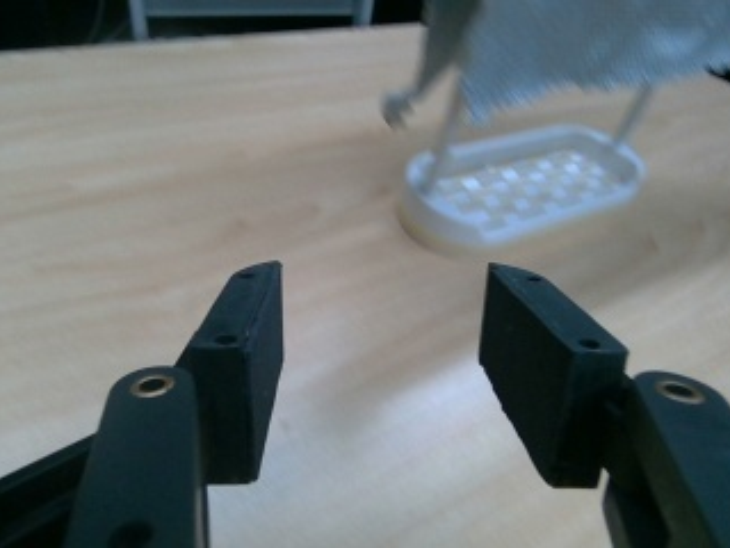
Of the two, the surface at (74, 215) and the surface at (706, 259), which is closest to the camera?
the surface at (74, 215)
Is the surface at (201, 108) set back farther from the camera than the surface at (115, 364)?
yes
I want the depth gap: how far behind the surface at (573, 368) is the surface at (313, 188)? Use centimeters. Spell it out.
twenty-two centimetres
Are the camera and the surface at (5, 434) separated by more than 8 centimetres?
yes
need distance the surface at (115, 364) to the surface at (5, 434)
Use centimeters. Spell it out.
four centimetres
